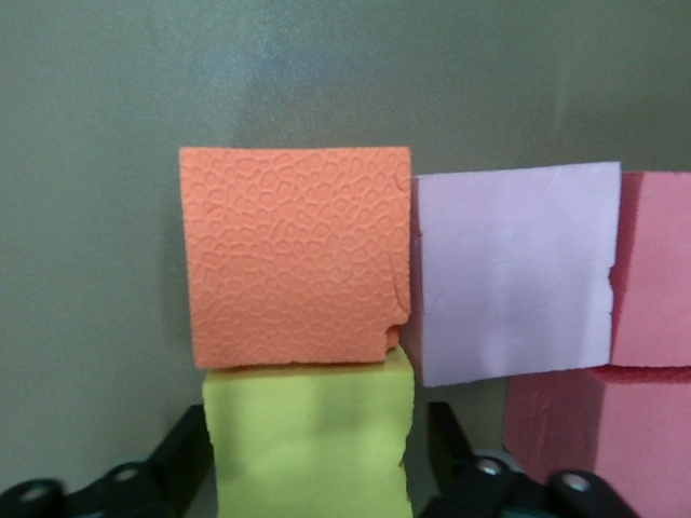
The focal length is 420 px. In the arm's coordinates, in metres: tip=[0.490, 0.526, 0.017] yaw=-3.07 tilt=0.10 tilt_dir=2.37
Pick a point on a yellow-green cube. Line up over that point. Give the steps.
Yellow-green cube: pixel (311, 442)
Where the gripper would land: (320, 412)
Gap right in the picture ≈ -0.003 m
Gap up in the picture ≈ 0.015 m, ignoring height (the point only appears below the landing spot because of the viewpoint)
Picture right, in the arm's axes = (cos(yaw), sin(yaw)) = (cos(-3.07), sin(-3.07)) = (-0.997, -0.072)
Picture up, in the arm's axes = (-sin(yaw), cos(yaw)) = (0.072, -0.997)
Move = gap right × picture right + gap up × picture up = -0.003 × (-0.997, -0.072) + 0.015 × (0.072, -0.997) = (0.004, -0.015) m
New position = tip + move = (0.490, 0.526) + (0.004, -0.015) = (0.494, 0.511) m
Length of the move = √(0.004² + (-0.015)²) = 0.016 m
Lined up before moving (within 0.02 m)? 0.016 < 0.02, so yes
